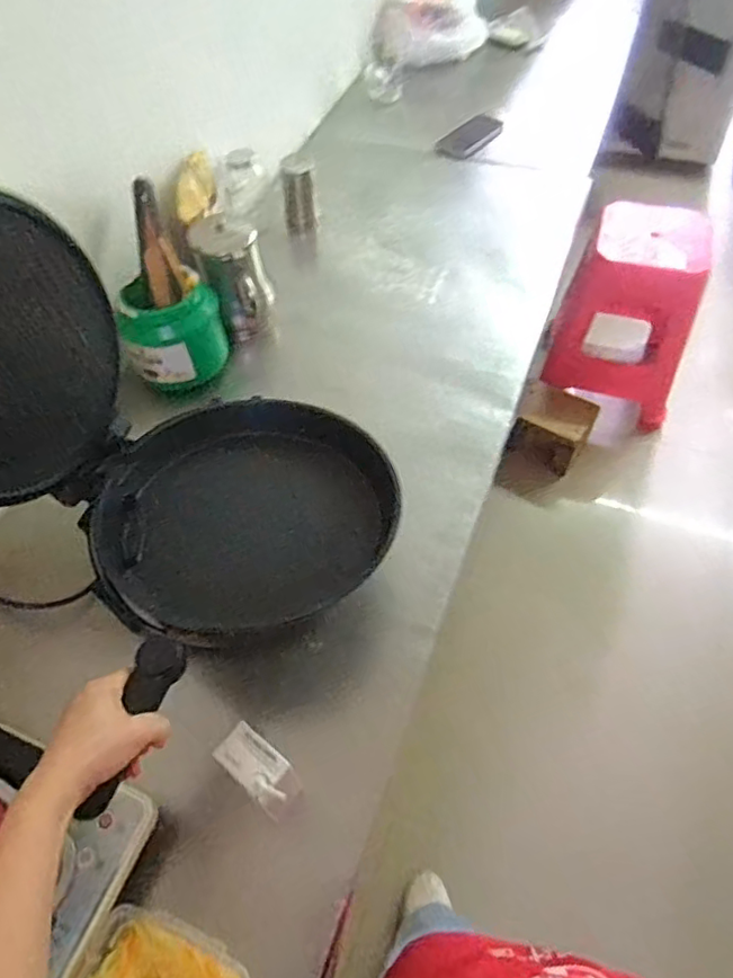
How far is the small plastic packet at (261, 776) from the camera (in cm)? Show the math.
Opposite edges: (225, 737), (293, 802)
True size: about 8.4 cm
Size in the image = sqrt((293 - 225)^2 + (802 - 737)^2) = 94 px
Focal length: about 640 px
Distance from the camera = focal length * true size / size in the image = 640 * 8.4 / 94 = 57.2 cm
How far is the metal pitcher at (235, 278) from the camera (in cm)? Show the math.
Opposite edges: (208, 215), (264, 332)
True size: about 20.2 cm
Size in the image = sqrt((264 - 208)^2 + (332 - 215)^2) = 130 px
Distance from the camera = focal length * true size / size in the image = 640 * 20.2 / 130 = 99.4 cm
